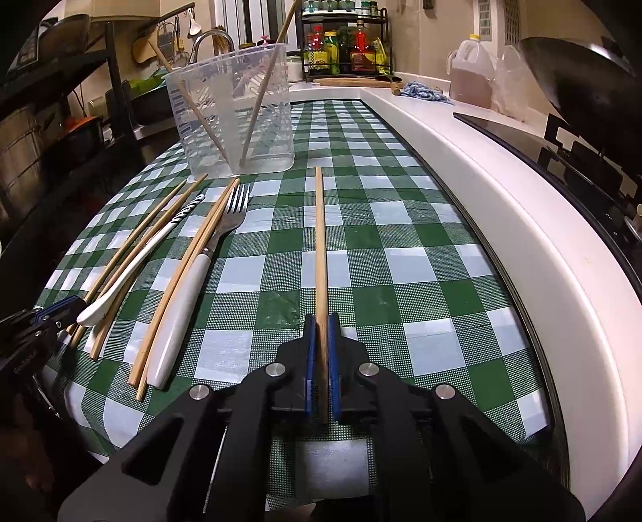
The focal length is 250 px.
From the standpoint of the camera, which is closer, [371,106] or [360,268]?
[360,268]

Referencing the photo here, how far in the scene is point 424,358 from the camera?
113 mm

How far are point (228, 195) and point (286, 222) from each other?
8.4 cm

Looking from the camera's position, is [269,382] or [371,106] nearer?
[269,382]

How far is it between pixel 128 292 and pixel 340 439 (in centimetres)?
18.6

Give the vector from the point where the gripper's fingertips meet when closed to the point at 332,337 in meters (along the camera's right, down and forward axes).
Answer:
(0.004, -0.004, -0.026)

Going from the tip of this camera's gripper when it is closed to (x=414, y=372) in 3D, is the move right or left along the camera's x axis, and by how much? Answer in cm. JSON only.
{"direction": "right", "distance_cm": 4.6}

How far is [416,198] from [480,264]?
93 millimetres

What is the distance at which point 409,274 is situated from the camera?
15.4cm

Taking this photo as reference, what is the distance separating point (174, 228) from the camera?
20.7 cm

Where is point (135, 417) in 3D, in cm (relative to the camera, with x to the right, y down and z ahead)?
(-10.3, 8.5, 8.6)

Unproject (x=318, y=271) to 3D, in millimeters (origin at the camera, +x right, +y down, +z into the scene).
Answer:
(-2, 5, 156)

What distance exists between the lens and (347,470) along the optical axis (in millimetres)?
77

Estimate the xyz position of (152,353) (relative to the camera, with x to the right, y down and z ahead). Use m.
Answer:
(-0.097, 0.052, 0.111)

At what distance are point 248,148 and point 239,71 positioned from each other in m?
0.10

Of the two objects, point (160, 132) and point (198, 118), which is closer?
point (198, 118)

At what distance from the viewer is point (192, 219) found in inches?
8.43

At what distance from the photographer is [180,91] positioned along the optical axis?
0.20 metres

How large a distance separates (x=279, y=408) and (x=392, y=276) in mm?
112

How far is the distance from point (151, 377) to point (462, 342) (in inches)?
6.80

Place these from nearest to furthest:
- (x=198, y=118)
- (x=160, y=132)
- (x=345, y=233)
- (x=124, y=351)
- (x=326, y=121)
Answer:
(x=124, y=351), (x=345, y=233), (x=198, y=118), (x=326, y=121), (x=160, y=132)

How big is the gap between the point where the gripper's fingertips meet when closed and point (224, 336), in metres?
0.06

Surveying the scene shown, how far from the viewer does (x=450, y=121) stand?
271 mm

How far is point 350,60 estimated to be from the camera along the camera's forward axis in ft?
2.73

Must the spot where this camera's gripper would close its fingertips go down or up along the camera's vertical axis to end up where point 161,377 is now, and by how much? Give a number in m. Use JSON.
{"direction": "down", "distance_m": 0.025}

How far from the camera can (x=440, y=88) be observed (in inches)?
24.69

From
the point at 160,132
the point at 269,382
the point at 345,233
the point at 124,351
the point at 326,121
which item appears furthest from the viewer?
the point at 160,132
